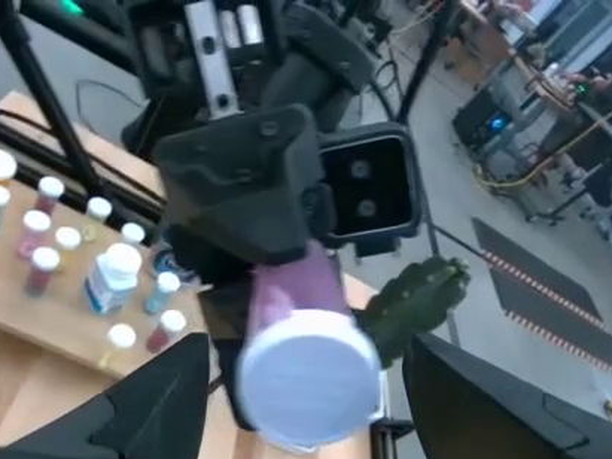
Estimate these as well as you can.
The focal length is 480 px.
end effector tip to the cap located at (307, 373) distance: 22 mm.
